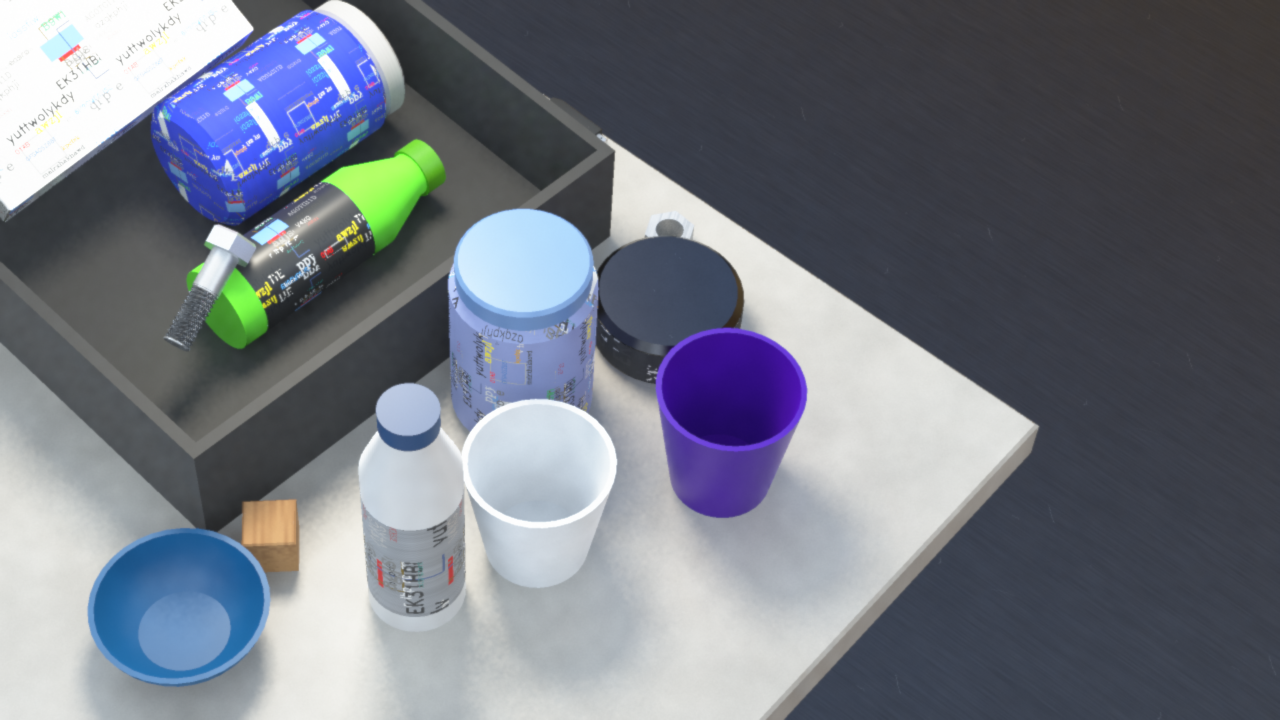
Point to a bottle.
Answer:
(413,513)

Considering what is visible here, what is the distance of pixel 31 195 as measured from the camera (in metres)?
1.33

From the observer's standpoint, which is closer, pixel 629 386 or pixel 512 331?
pixel 512 331

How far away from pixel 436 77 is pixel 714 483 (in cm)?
33.2

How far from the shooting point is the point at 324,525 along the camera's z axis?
1.29 meters

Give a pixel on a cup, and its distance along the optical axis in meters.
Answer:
(538, 484), 1.296 meters

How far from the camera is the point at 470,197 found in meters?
1.43

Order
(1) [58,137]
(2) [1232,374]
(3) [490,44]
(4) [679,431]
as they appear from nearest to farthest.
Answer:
(4) [679,431]
(1) [58,137]
(2) [1232,374]
(3) [490,44]

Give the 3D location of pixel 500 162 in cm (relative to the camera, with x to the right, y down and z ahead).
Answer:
(-8.3, -11.7, 144.7)

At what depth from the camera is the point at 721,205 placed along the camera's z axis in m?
2.68

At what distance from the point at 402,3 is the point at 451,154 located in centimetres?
9.3

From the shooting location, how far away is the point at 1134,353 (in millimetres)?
2584

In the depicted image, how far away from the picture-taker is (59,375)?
131.0 cm

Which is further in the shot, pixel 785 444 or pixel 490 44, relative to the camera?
pixel 490 44

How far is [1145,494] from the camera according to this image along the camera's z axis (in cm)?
247.7

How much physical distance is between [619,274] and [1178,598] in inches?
47.65

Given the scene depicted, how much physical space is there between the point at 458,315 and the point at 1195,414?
1.45m

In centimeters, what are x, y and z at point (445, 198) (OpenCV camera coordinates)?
(-11.4, -9.4, 142.8)

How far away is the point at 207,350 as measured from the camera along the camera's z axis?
1355mm
